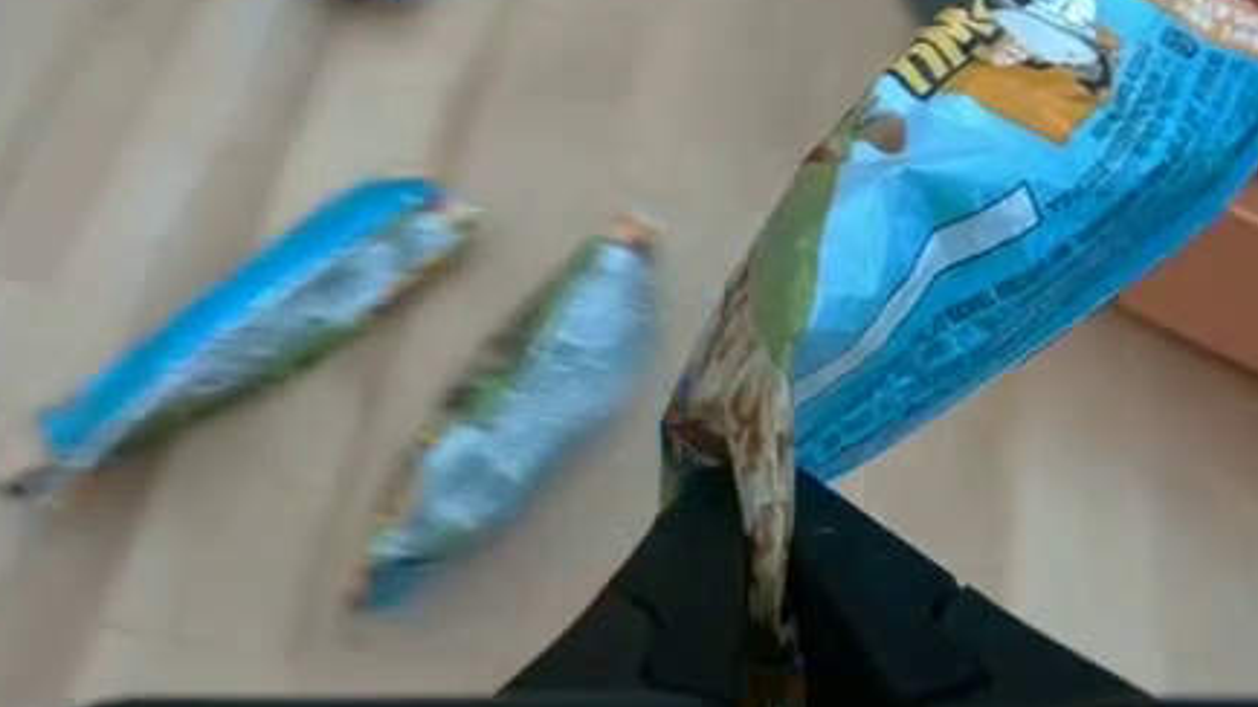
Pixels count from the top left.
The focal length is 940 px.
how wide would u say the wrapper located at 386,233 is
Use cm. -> approximately 2.7 centimetres
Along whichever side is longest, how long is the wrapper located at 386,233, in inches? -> approximately 5.0 inches
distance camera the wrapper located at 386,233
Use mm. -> approximately 259 millimetres
